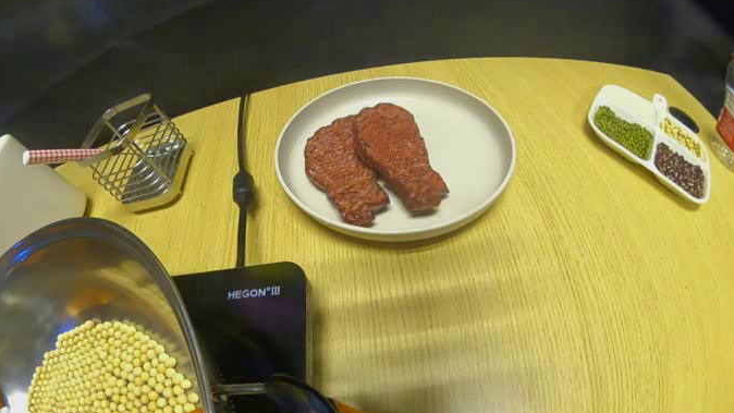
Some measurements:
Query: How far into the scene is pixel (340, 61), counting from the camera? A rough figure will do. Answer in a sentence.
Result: Relative to the camera, pixel (340, 61) sits at a depth of 18 inches.
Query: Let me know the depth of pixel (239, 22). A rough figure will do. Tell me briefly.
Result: The scene depth at pixel (239, 22) is 15 inches.
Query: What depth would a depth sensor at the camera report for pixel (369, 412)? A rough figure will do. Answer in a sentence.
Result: The estimated depth of pixel (369, 412) from the camera is 7 inches.
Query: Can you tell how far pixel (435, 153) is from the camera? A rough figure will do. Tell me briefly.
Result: The depth of pixel (435, 153) is 13 inches.
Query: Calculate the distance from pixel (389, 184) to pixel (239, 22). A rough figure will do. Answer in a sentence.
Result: Pixel (239, 22) lies at a distance from pixel (389, 184) of about 13 inches.
